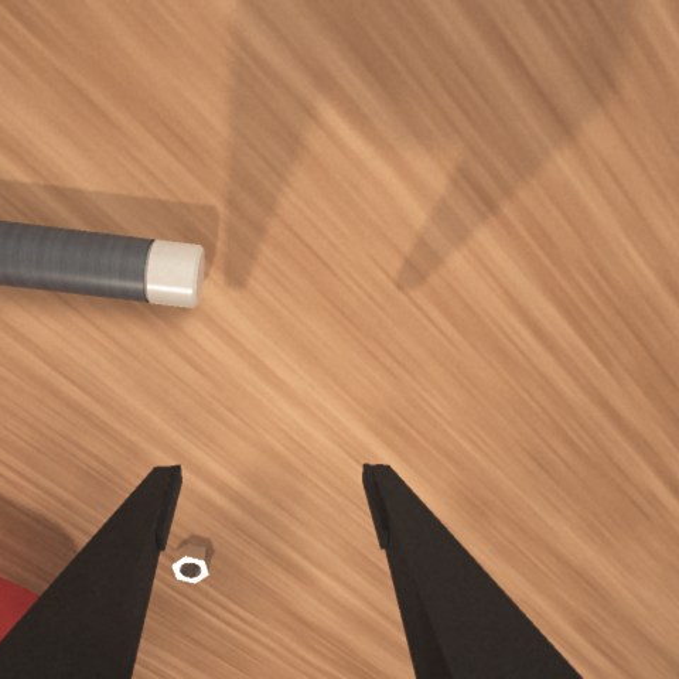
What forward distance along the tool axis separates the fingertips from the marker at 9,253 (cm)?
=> approx. 2.7 cm
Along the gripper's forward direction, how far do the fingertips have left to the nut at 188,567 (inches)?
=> approx. 1.9 in
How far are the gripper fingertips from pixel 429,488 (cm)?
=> approx. 8.7 cm
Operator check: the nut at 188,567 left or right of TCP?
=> left
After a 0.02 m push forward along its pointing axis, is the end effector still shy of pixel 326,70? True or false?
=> true
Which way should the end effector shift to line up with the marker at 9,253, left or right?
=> left
